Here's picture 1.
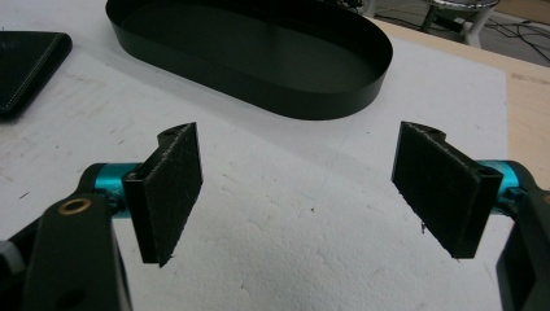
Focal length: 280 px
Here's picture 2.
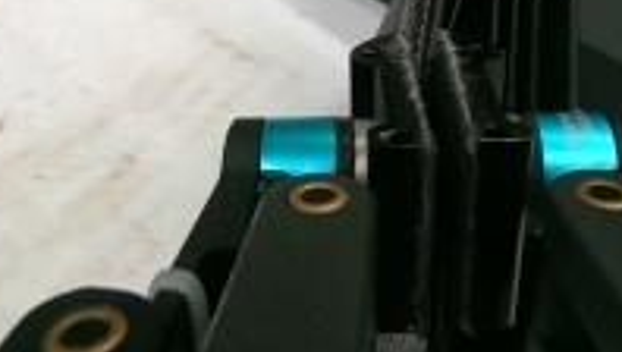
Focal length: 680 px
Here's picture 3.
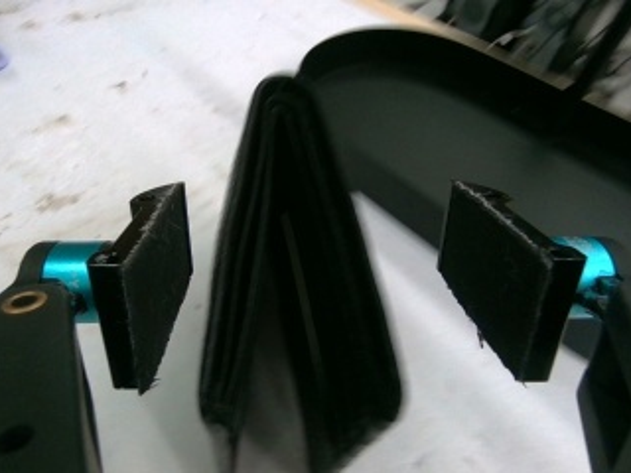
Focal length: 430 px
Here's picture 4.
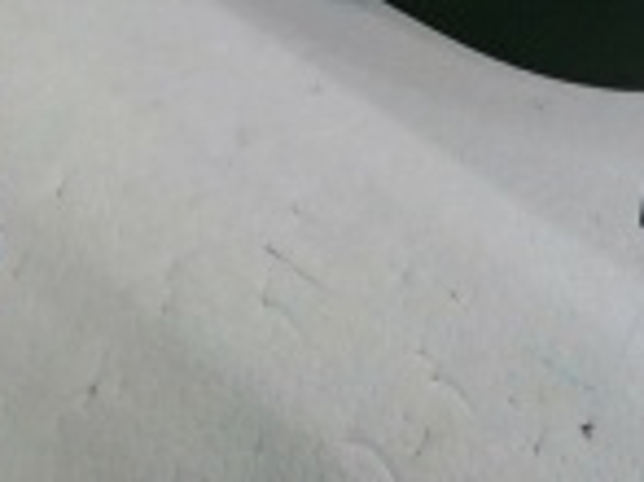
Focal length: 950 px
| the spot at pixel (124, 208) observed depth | 18.4 cm |
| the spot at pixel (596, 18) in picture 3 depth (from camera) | 147.1 cm |
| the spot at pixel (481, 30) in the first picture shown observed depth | 161.5 cm |
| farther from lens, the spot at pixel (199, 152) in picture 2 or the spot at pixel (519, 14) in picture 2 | the spot at pixel (199, 152) in picture 2 |
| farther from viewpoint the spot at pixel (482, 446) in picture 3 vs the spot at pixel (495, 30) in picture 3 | the spot at pixel (495, 30) in picture 3 |
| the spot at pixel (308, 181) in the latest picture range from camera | 19.4 cm |
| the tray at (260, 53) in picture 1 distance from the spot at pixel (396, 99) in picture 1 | 14.1 cm |
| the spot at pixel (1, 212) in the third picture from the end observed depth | 22.5 cm |
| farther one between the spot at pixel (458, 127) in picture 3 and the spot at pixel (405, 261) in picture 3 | the spot at pixel (458, 127) in picture 3 |
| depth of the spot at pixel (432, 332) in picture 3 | 19.8 cm |
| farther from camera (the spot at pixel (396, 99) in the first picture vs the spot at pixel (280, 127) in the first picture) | the spot at pixel (396, 99) in the first picture |
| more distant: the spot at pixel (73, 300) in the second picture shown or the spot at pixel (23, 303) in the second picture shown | the spot at pixel (23, 303) in the second picture shown |
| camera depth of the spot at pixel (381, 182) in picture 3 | 22.8 cm |
